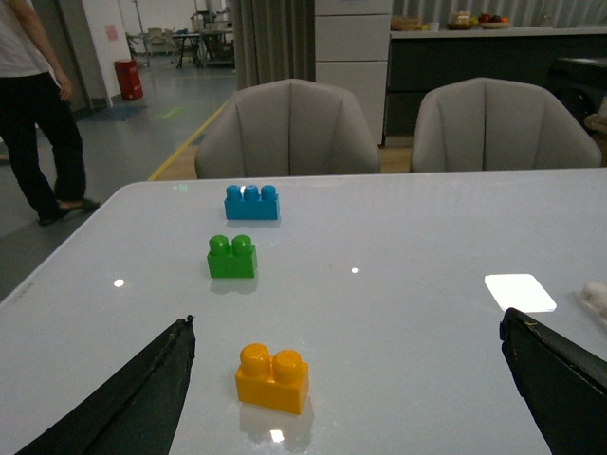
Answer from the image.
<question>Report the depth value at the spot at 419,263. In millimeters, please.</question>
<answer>577 millimeters</answer>
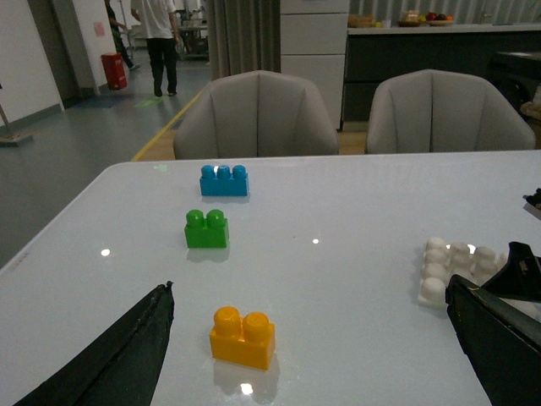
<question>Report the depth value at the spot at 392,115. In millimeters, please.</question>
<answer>1016 millimeters</answer>
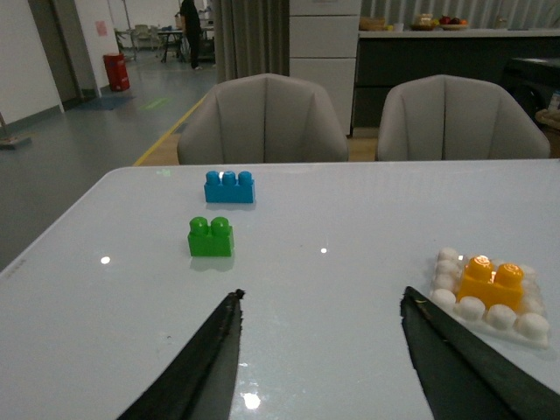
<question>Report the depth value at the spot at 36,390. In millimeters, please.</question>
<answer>363 millimeters</answer>
